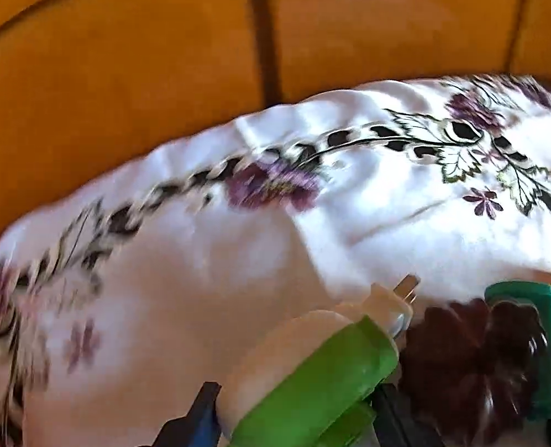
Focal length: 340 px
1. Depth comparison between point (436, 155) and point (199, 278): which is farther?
point (436, 155)
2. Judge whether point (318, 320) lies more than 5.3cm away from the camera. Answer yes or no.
yes
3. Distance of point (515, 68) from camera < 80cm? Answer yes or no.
yes
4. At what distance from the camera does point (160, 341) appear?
15.3cm
